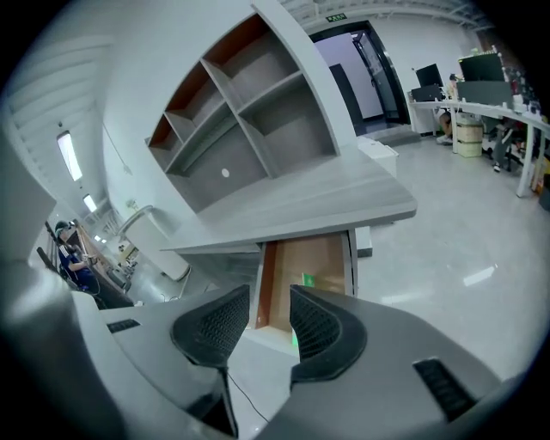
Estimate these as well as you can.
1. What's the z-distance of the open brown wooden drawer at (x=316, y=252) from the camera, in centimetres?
28.6 cm
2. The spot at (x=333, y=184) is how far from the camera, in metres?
0.239 m
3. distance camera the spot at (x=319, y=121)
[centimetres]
39.7 cm
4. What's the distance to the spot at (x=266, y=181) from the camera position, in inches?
20.2 in
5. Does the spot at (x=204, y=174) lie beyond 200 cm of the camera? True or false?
false
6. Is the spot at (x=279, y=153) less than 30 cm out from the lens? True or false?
false
